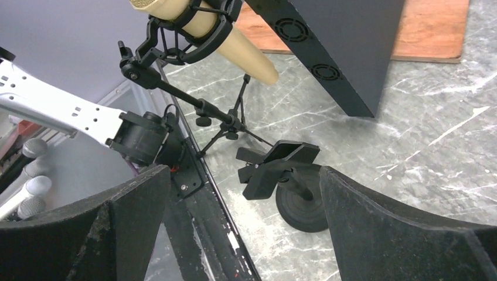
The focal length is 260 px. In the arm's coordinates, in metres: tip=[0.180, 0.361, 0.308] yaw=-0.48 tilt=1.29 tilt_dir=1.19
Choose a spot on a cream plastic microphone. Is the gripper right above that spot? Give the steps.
Cream plastic microphone: pixel (237, 48)
Spot straight below the gripper: (315, 219)
Gap right in the picture ≈ -0.032 m
Gap up in the picture ≈ 0.149 m
Picture right, in the arm's axes = (cos(yaw), sin(yaw)) = (cos(-0.48), sin(-0.48)) = (0.887, -0.462)
Picture up, in the arm's axes = (-sin(yaw), cos(yaw)) = (0.462, 0.887)
Move = gap right · picture right + gap up · picture up = -0.032 · (0.887, -0.462) + 0.149 · (0.462, 0.887) = (0.040, 0.147) m
Target = tip + move = (0.180, 0.361) + (0.040, 0.147) = (0.220, 0.508) m
Distance to move = √(0.040² + 0.147²) = 0.152 m
Lined up (within 0.02 m)? 0.152 ≥ 0.02, so no
